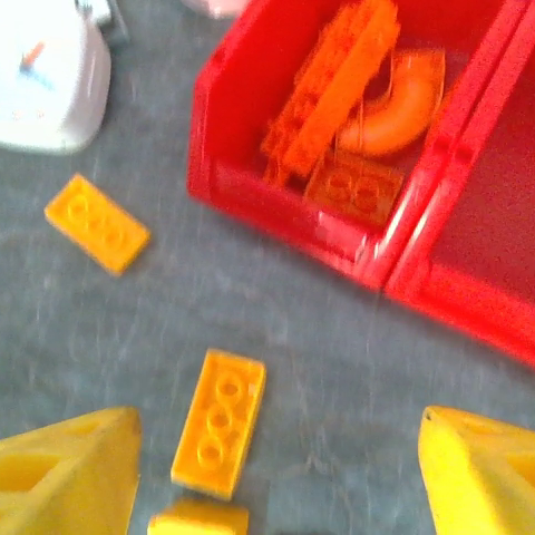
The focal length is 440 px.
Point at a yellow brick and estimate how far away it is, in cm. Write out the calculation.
Position in the image: (222, 417)
Edge pixels: (200, 490), (240, 357)
Size in pixels = √((240 − 200)² + (490 − 357)²) = 139 px
True size ≈ 6.7 cm
Depth = focal length × true size / size in pixels = 440 × 6.7 / 139 = 21.2 cm
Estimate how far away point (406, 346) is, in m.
0.239
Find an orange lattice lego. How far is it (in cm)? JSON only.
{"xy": [348, 55], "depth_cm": 23.4}
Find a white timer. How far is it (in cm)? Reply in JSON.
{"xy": [26, 64], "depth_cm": 27.5}
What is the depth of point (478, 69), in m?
0.190
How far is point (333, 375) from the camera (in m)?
0.240
